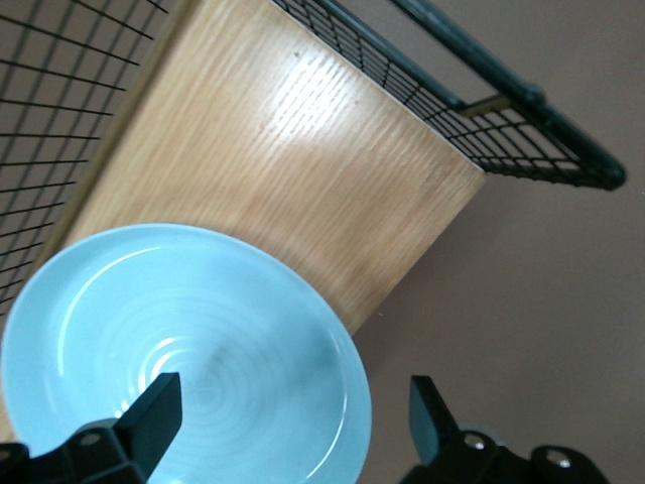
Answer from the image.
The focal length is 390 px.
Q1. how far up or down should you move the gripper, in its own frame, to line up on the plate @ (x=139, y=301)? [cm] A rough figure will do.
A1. Up: 3 centimeters

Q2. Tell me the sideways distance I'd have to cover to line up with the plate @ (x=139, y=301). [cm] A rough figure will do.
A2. Left: 8 centimeters

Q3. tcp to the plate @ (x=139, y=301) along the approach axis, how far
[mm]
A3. Around 36 millimeters

